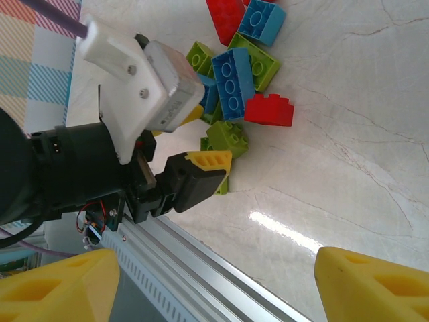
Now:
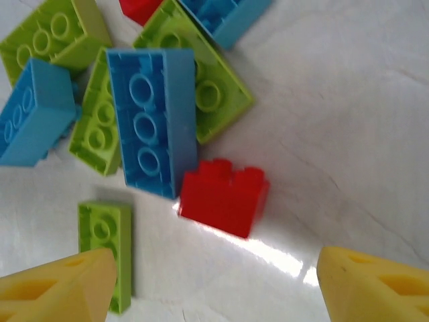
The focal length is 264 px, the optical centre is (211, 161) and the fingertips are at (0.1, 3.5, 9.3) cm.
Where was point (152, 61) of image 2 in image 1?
[229, 54]
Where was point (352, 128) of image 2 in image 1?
[331, 67]
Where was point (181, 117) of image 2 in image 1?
[245, 77]
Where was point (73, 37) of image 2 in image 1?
[201, 62]
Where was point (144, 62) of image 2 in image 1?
[226, 56]
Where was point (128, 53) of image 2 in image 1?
[219, 55]
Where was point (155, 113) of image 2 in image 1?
[233, 78]
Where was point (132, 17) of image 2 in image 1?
[223, 43]
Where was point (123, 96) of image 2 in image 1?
[219, 76]
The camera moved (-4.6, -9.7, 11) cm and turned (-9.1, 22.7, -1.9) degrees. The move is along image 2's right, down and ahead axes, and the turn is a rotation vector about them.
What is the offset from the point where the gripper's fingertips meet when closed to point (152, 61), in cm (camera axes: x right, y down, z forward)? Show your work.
Match in image 1: (229, 54)
Lens distortion: small
Without the rotation = (229, 54) rotated by (9.1, -22.7, 1.9) degrees = (123, -8)
Parallax in y = -8 - 61 = -69 px
Pixels from centre = -8 - 161 = -169 px
Depth = (focal length * move down - pixels from centre * move ahead) / parallax = (264 * (-9.7) - (-169) * 11) / (-69) = (-2560.8 - (-1859)) / (-69) = -701.8 / (-69) = 10.2 cm
Right of the camera = (x - centre x) * depth / focal length = (152 - 211) * 10.2 / 264 = -2.3 cm
Down from the camera = (y - centre y) * depth / focal length = (61 - 161) * 10.2 / 264 = -3.9 cm
Offset = (right, down, depth) - fingertips = (-2.3, -3.9, 10.2) - (0.1, 3.5, 9.3) = (-2.4, -7.4, 0.9) cm
Between the fingers? no
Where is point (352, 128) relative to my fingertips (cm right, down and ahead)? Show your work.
Match in image 1: (331, 67)
Lens distortion: small
Without the rotation = (331, 67) rotated by (9.1, -22.7, 1.9) degrees = (226, 30)
Parallax in x = 226 - 352 = -126 px
Pixels from centre = 226 - 211 = 15 px
Depth = (focal length * move right - pixels from centre * move ahead) / parallax = (264 * (-4.6) - 15 * 11) / (-126) = (-1214.4 - 165) / (-126) = -1379.4 / (-126) = 10.9 cm
Right of the camera = (x - centre x) * depth / focal length = (352 - 211) * 10.9 / 264 = 5.8 cm
Down from the camera = (y - centre y) * depth / focal length = (128 - 161) * 10.9 / 264 = -1.4 cm
Offset = (right, down, depth) - fingertips = (5.8, -1.4, 10.9) - (0.1, 3.5, 9.3) = (5.7, -4.9, 1.6) cm
Between the fingers? no
